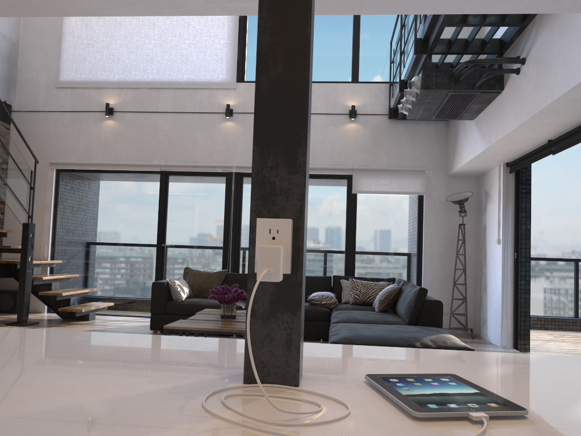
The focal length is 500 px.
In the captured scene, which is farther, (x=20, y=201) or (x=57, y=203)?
(x=57, y=203)

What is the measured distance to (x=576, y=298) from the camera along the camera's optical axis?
7.47 metres

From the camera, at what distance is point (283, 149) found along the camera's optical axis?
915 mm

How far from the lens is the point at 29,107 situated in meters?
7.25

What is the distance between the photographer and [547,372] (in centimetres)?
108

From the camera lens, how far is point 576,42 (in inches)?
123

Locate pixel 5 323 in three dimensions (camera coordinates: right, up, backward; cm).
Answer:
(-332, -114, -586)

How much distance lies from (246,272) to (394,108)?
296cm

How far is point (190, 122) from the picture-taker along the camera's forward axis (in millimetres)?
7030

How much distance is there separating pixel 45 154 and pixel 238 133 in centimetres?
281

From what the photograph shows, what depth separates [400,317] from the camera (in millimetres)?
4949

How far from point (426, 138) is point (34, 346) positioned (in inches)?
246

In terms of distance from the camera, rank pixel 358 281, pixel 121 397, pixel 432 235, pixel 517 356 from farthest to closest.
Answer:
pixel 432 235 → pixel 358 281 → pixel 517 356 → pixel 121 397

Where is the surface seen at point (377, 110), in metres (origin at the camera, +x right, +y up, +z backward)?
(1.17, 1.56, -6.81)

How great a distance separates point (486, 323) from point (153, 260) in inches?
175

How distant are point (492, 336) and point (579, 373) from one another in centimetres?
515

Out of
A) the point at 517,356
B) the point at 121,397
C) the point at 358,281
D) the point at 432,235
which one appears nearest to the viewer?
the point at 121,397

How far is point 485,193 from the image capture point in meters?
6.29

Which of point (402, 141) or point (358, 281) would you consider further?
point (402, 141)

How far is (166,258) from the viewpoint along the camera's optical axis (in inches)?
277

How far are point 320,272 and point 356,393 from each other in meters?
5.99

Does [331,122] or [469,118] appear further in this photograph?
[331,122]

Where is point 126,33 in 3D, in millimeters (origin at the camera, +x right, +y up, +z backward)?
(-2345, 2747, -7182)
